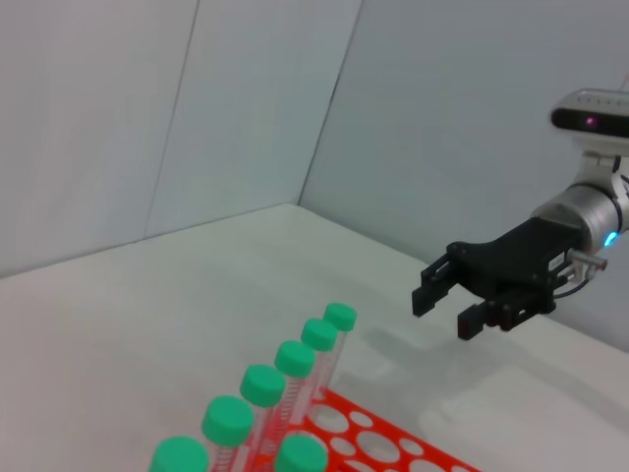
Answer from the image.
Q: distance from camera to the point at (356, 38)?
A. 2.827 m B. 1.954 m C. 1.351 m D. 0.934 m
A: D
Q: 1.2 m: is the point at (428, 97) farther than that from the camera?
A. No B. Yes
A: A
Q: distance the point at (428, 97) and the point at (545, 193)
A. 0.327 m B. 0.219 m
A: B
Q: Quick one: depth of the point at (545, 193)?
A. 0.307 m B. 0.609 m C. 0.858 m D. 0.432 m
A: C
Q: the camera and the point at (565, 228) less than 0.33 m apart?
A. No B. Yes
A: A
